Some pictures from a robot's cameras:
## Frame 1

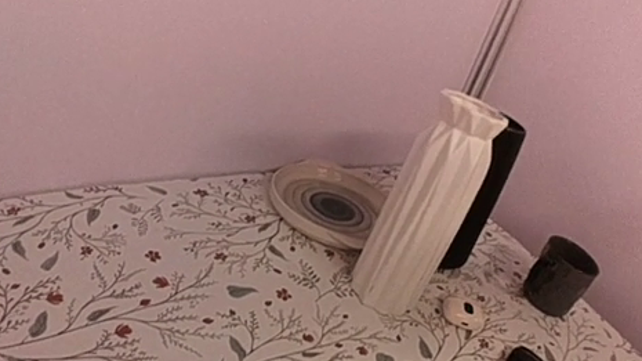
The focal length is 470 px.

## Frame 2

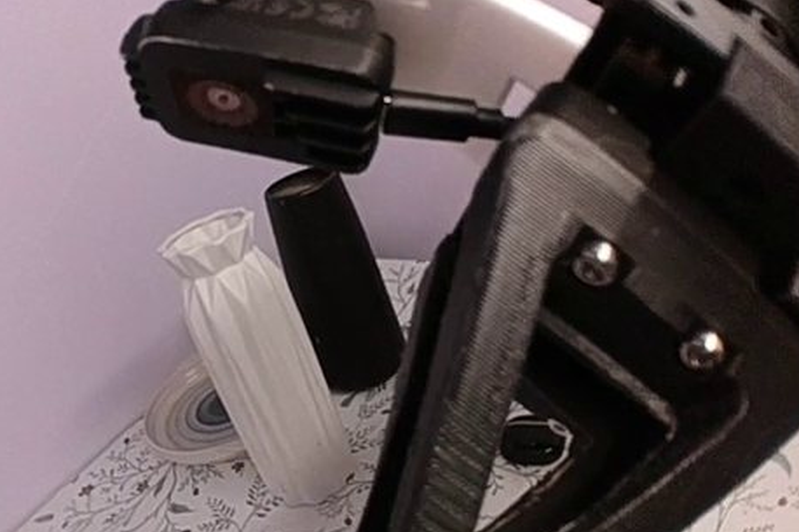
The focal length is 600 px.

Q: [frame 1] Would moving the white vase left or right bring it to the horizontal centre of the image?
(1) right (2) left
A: (2)
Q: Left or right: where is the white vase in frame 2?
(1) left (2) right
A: (1)
